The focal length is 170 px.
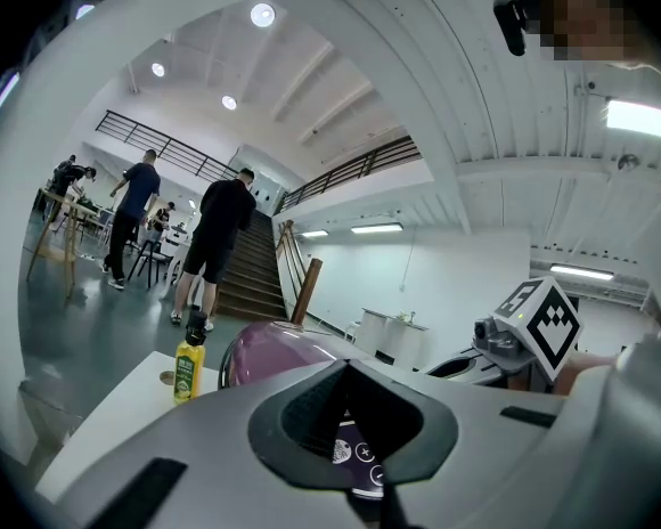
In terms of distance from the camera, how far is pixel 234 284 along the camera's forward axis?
2.756 meters

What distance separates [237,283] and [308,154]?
6.188 m

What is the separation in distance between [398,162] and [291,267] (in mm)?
2799

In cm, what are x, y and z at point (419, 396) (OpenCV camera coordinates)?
(3.8, 5.7, 5.7)

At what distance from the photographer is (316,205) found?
367.6 cm

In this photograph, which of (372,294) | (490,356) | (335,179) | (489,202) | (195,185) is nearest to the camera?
(490,356)

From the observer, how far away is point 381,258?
3.439 m

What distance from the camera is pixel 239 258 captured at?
335.0cm

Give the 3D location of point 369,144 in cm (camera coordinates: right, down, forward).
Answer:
(123.3, -399.9, 498.1)

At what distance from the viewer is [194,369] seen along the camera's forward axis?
24.7cm

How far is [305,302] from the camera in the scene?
2769 mm

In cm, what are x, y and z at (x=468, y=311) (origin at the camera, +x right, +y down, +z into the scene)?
(196.7, 65.9, 195.6)

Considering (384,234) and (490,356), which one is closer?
(490,356)

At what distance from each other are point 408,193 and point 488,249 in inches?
59.53

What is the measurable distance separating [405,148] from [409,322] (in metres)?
2.907

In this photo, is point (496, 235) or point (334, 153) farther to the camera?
point (334, 153)

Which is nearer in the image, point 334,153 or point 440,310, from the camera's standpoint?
point 440,310

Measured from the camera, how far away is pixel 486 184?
1531 mm

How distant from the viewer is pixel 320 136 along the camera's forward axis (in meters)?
5.649

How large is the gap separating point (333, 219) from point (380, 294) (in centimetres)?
211.2

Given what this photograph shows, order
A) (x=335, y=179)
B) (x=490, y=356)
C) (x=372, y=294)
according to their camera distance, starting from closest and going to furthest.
(x=490, y=356), (x=372, y=294), (x=335, y=179)

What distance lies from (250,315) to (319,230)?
2.805 metres

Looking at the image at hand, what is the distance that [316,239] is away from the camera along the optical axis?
5503 mm
